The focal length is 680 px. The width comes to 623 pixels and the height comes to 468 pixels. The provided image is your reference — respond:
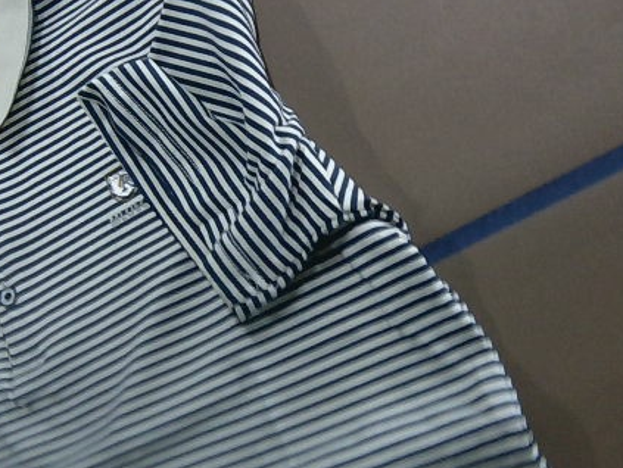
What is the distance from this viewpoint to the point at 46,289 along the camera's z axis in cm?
38.9

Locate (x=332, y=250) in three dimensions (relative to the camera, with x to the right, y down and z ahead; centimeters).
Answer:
(1.0, 0.8, 32.2)

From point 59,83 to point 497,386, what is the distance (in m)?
0.30

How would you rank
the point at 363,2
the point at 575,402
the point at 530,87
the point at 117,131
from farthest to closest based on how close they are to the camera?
the point at 117,131
the point at 363,2
the point at 530,87
the point at 575,402

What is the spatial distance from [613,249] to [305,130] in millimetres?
153

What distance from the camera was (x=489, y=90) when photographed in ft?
1.03

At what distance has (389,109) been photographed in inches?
13.01

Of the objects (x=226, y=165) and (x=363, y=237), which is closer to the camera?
(x=363, y=237)

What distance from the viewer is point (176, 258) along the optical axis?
35.9 centimetres

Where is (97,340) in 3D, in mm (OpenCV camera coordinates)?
(-118, 59, 373)

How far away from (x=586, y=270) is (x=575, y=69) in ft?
0.29

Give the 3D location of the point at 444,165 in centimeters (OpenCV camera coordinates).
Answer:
(6.1, -3.2, 31.8)

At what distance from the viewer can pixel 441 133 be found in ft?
1.05

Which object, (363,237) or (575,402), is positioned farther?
(363,237)

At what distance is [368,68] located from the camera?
13.26 inches

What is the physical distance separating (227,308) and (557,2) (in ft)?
0.70

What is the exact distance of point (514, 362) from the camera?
0.30m

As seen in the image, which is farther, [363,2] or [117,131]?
[117,131]

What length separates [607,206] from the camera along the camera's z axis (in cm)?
29.0

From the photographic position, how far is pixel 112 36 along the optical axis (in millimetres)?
395

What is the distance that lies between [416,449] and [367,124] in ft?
0.50

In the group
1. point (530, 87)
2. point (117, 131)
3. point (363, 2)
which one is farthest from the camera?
point (117, 131)

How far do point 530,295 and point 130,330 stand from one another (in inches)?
8.09
